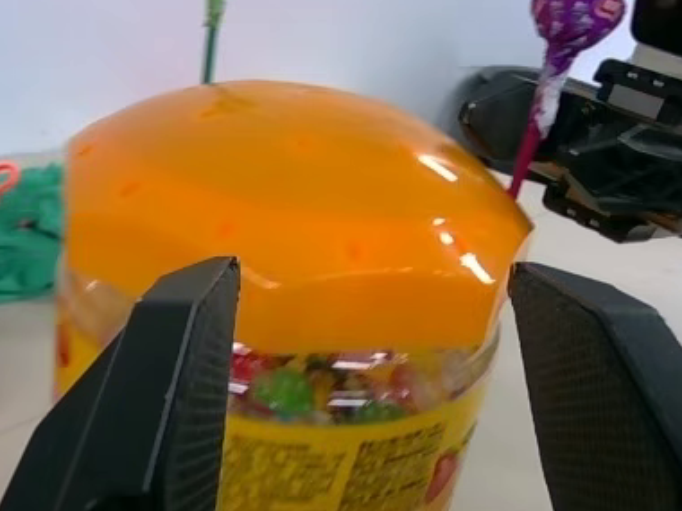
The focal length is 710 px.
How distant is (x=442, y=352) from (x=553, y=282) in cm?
9.0

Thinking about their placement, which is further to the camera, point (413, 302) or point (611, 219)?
point (611, 219)

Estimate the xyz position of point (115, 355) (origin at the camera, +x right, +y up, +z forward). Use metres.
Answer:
(-0.023, -0.010, 0.071)

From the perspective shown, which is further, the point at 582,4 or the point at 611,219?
the point at 611,219

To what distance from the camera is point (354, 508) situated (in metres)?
0.18

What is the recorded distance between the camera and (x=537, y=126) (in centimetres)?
20.1

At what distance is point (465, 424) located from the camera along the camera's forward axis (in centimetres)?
19.7

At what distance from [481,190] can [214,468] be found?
0.14 metres

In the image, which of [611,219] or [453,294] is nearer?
[453,294]

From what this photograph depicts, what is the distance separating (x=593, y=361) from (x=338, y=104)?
16.3cm

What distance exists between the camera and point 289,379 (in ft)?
0.54

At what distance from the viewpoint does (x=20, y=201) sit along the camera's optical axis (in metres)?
0.50

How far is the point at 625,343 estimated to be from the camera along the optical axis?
7.2 centimetres

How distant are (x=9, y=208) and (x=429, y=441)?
0.42m

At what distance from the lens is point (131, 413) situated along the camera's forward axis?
0.210ft

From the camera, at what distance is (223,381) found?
0.09 metres

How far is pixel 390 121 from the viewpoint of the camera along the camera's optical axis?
221 mm

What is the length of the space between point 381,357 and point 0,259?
0.38m

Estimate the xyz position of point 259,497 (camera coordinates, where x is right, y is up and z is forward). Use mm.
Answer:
(-20, -60, 175)

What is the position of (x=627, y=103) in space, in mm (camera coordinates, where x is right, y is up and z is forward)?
(100, 54, 249)
